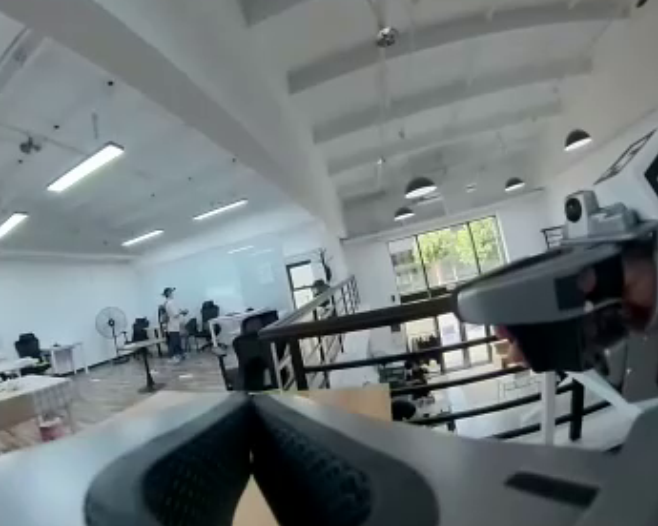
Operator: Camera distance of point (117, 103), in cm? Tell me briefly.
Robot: Looks like 260cm.
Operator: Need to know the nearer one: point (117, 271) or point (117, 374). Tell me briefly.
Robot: Closer: point (117, 374)
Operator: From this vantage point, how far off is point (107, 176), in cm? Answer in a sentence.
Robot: Its depth is about 402cm.
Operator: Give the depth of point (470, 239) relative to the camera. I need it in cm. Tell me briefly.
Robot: Approximately 678cm.
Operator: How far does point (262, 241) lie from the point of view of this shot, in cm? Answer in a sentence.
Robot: It's roughly 650cm from the lens.
